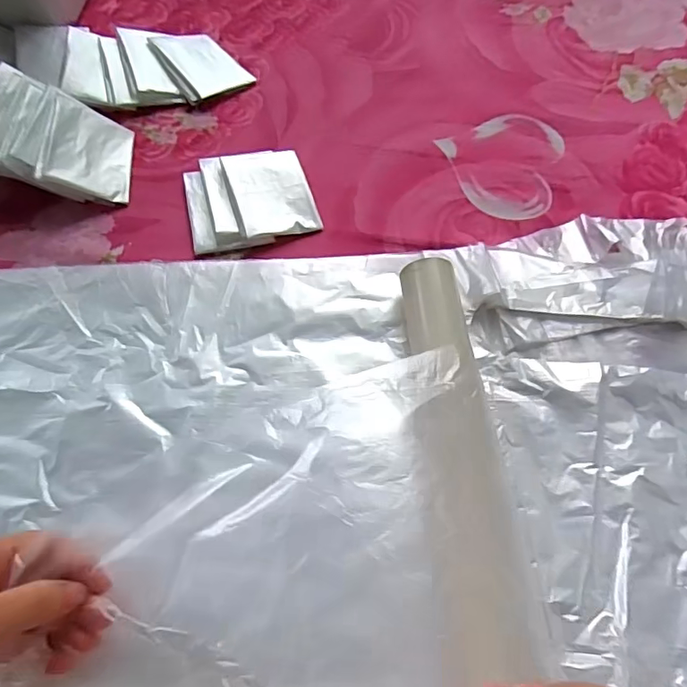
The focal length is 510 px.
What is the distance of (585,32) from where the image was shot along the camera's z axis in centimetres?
55.2

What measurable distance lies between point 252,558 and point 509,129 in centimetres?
42.9

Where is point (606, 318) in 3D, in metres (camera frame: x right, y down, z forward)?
(0.195, -0.019, 0.377)

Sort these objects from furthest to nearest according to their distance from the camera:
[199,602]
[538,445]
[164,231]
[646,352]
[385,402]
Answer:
[164,231] → [646,352] → [538,445] → [385,402] → [199,602]

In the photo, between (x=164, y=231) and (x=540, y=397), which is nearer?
(x=540, y=397)

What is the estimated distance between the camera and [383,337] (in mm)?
367

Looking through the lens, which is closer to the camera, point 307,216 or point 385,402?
point 385,402

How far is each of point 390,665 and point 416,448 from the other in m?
0.100

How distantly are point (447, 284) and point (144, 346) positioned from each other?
216 millimetres

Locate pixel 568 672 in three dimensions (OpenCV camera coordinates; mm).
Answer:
(122, 178, 274)

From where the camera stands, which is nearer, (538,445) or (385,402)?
(385,402)

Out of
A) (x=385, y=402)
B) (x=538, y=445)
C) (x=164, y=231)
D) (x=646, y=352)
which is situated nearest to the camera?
(x=385, y=402)

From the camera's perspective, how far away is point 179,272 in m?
0.379

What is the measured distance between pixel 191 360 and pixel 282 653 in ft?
0.638

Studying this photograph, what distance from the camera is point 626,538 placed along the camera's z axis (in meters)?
0.305

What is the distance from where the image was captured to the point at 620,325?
1.235ft

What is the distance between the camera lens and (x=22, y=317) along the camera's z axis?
0.355 meters

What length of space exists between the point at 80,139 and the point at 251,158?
13.6cm

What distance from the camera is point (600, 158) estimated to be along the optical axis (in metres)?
0.462

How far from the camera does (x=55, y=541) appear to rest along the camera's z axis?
260 millimetres

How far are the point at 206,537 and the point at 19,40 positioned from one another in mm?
469

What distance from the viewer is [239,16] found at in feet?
1.749

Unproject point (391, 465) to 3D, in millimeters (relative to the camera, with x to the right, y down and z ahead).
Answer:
(25, 64, 264)
